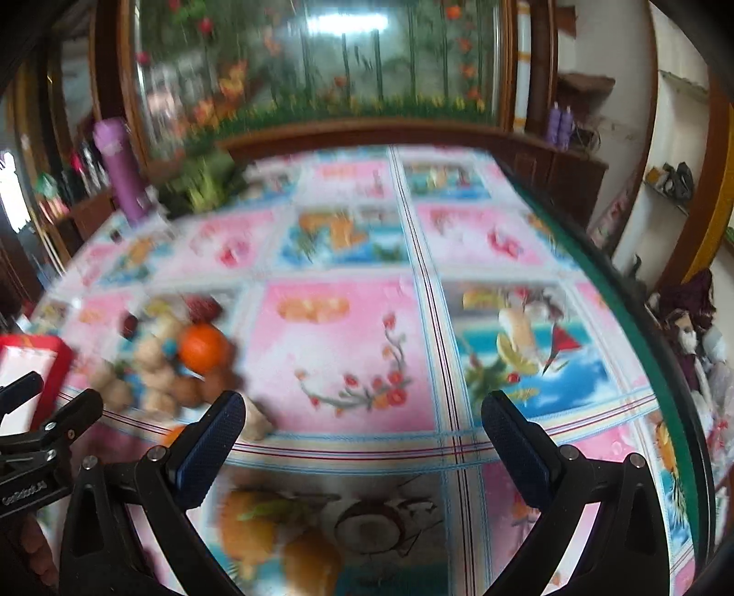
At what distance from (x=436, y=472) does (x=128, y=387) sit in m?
0.213

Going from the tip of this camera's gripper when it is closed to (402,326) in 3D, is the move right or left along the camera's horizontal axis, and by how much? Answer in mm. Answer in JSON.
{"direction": "right", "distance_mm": 26}

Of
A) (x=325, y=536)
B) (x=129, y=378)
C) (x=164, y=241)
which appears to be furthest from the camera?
(x=164, y=241)

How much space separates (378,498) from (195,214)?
0.436 meters

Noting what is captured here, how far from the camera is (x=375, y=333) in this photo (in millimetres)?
191

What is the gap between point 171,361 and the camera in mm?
174

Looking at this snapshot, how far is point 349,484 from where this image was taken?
4.79 inches

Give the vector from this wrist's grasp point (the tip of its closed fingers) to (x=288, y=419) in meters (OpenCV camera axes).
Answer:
(-0.044, 0.026, 0.019)

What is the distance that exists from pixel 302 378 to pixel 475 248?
20.3 cm

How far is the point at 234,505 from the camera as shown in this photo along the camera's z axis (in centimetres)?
11.0

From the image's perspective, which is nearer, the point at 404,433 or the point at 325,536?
the point at 325,536

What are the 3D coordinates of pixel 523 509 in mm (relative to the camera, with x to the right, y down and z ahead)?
(82, 102, 100)

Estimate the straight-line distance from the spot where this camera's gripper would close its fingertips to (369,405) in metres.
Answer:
0.030

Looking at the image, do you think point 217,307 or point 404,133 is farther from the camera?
point 404,133

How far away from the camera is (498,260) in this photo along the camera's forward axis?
0.808 feet

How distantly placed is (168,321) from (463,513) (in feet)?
0.821

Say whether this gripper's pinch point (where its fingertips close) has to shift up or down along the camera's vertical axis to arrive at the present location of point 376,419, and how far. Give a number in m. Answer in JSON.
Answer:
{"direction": "down", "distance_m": 0.024}

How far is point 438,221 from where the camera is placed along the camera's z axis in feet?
0.986

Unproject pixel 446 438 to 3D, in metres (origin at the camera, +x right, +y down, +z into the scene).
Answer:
(0.044, 0.069, 0.136)

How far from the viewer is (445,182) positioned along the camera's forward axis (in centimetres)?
38.1

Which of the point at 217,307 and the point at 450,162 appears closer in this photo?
the point at 217,307

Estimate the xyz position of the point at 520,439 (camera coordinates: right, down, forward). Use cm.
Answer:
(5.0, 4.1, 7.3)

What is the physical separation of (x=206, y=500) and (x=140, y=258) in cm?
33.2

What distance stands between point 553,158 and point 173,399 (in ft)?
4.732

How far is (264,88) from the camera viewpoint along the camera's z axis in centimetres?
90.0

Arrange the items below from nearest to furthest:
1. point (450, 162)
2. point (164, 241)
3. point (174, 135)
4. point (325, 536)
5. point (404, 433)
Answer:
point (325, 536) < point (404, 433) < point (164, 241) < point (450, 162) < point (174, 135)

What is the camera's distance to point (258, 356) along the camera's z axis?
17.9 cm
